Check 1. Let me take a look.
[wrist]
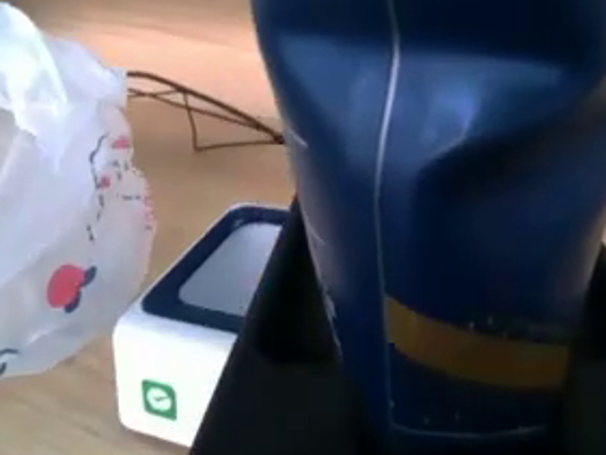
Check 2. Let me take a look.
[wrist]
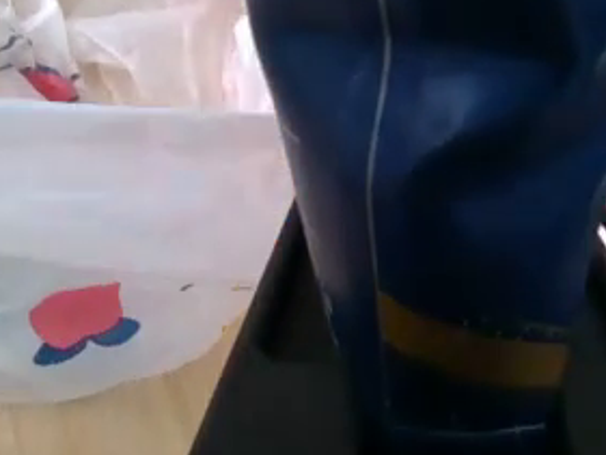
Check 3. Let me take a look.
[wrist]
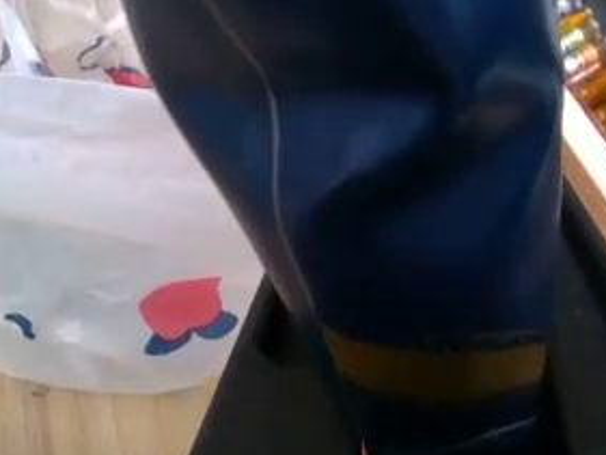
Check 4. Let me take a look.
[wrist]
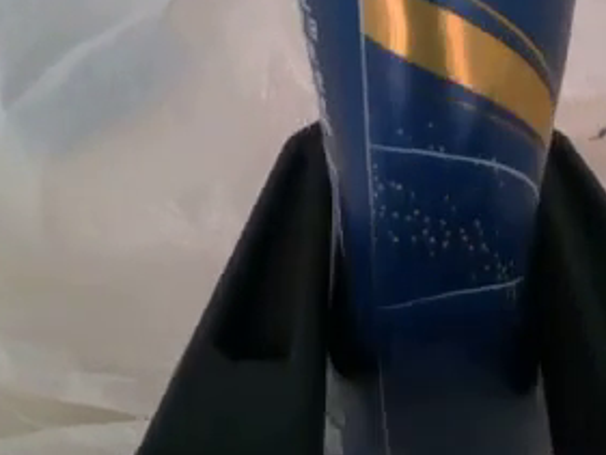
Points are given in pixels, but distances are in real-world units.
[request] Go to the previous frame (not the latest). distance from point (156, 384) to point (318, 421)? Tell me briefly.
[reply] My estimate is 13.6 cm.
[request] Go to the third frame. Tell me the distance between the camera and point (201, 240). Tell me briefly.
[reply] That's 14.6 cm.
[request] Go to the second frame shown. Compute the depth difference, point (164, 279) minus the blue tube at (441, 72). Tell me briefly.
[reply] by 11.8 cm
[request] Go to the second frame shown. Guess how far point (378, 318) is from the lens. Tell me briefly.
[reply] 6.6 cm or so.
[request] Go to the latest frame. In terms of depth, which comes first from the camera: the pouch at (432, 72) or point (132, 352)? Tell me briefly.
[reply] Closer: the pouch at (432, 72)
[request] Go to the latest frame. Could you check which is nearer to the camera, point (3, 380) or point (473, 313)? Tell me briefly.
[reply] I'd say point (473, 313).
